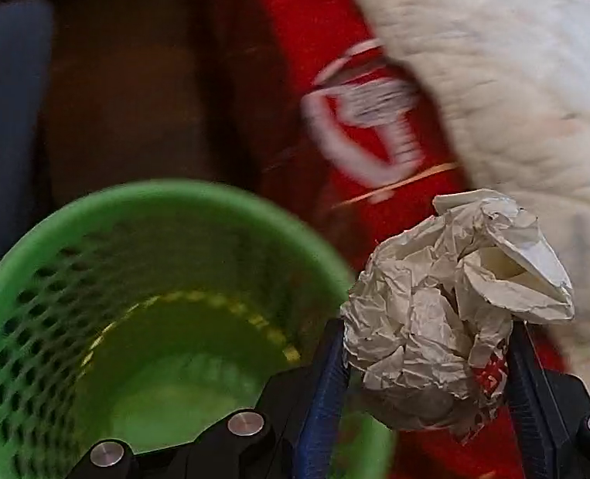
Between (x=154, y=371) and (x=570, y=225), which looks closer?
(x=570, y=225)

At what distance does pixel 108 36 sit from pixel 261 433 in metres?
1.306

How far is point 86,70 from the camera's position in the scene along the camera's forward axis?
1057 millimetres

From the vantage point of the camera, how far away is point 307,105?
0.427 metres

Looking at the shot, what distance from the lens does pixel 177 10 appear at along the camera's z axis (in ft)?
4.052

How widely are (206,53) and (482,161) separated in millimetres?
996

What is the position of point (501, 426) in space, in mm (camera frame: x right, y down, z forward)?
(112, 110, 241)

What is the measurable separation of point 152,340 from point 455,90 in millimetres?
370

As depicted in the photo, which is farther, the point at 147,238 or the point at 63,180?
the point at 63,180

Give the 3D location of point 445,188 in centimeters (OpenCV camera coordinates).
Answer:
(10.7, -3.6, 32.8)

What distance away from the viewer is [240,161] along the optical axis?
3.149 ft

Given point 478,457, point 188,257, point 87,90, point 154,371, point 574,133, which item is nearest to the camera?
point 478,457

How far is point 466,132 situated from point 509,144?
0.034m

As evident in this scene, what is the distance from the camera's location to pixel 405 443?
29.8cm

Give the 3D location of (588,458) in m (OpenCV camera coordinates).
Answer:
(0.044, 0.036, 0.060)

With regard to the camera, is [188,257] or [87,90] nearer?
[188,257]

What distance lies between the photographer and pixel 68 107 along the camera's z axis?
988mm

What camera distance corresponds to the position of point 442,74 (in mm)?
345

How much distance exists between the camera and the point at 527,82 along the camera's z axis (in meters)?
0.318

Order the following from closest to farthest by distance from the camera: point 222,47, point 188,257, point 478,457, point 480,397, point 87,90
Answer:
point 480,397
point 478,457
point 188,257
point 222,47
point 87,90

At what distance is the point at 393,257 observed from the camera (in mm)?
109

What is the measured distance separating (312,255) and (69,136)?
2.780 feet

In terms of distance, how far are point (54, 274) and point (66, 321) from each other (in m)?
0.055
